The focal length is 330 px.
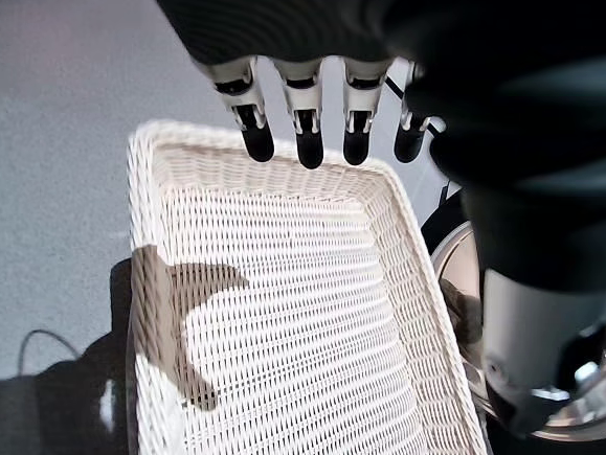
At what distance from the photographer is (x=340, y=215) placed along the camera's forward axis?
43.8cm

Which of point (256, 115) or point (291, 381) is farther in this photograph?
point (291, 381)

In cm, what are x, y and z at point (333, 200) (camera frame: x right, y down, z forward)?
(4.1, -3.6, 44.2)

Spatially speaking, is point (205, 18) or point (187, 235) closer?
point (205, 18)

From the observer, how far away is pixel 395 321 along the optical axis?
0.42 m

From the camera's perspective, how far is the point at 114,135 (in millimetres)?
338

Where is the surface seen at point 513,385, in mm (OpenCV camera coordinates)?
(53, 40, 78)

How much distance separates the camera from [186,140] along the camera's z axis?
29.5 centimetres

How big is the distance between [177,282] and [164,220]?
2.37 inches

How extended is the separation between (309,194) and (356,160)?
0.774 ft

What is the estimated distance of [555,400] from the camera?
7.4cm

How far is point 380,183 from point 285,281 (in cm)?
19.4

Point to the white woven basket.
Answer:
(412, 282)

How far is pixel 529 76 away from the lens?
0.05m

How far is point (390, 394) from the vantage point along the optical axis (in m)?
0.37

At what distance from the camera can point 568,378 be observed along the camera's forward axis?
7.0 centimetres

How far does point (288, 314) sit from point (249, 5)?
1.007 feet

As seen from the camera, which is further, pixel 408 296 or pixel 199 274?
pixel 408 296
